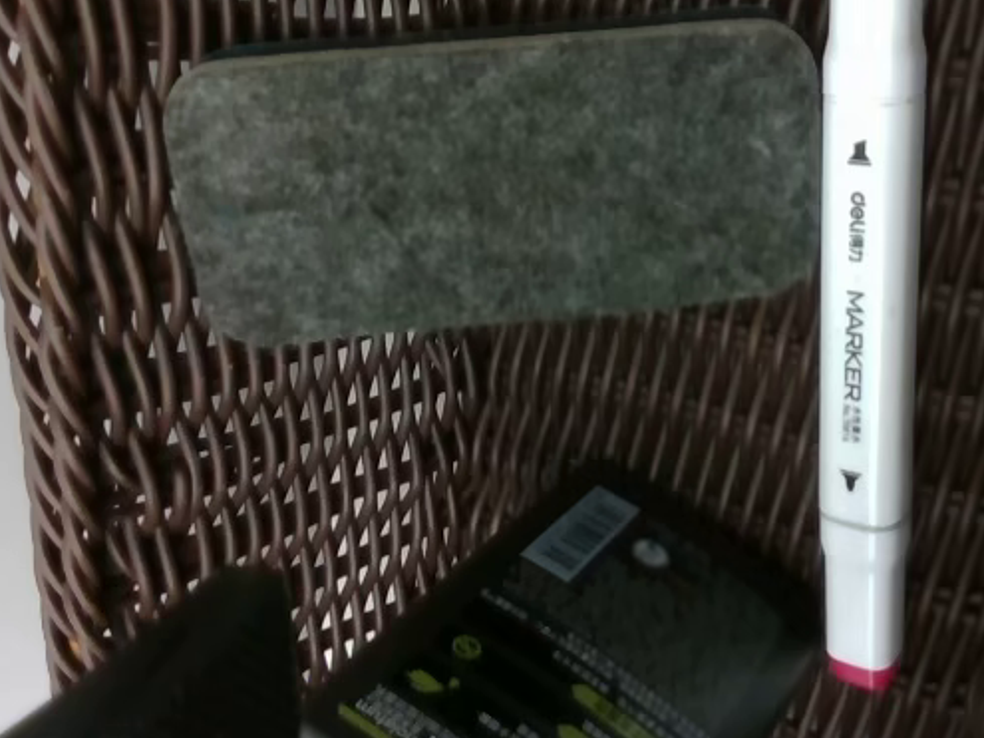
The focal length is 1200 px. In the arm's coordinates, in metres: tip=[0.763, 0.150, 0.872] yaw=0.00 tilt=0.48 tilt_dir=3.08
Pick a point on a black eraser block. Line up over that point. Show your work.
Black eraser block: pixel (490, 180)
Spot straight below the gripper: (944, 258)
Offset right in the image ≈ -0.068 m
Offset up in the image ≈ 0.018 m
Image right, in the arm's axes = (cos(yaw), sin(yaw)) = (cos(0.00), sin(0.00)) = (1.000, 0.000)
Image up, in the arm's axes = (-sin(yaw), cos(yaw)) = (0.000, 1.000)
Move = offset right × image right + offset up × image up = -0.068 × (1.000, 0.000) + 0.018 × (0.000, 1.000) = (-0.068, 0.018) m
Target = tip + move = (0.763, 0.150) + (-0.068, 0.018) = (0.695, 0.168) m
Length of the move = √((-0.068)² + 0.018²) = 0.070 m
Already lined up (within 0.02 m)? 0.070 ≥ 0.02, so no
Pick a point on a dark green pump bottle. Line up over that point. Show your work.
Dark green pump bottle: pixel (573, 661)
Spot straight below the gripper: (944, 258)
Offset right in the image ≈ -0.045 m
Offset up in the image ≈ -0.064 m
Image right, in the arm's axes = (cos(yaw), sin(yaw)) = (cos(0.00), sin(0.00)) = (1.000, 0.000)
Image up, in the arm's axes = (-sin(yaw), cos(yaw)) = (0.000, 1.000)
Move = offset right × image right + offset up × image up = -0.045 × (1.000, 0.000) + (-0.064) × (0.000, 1.000) = (-0.045, -0.064) m
Target = tip + move = (0.763, 0.150) + (-0.045, -0.064) = (0.718, 0.086) m
Length of the move = √((-0.045)² + (-0.064)²) = 0.078 m
Already lined up (within 0.02 m)? 0.078 ≥ 0.02, so no
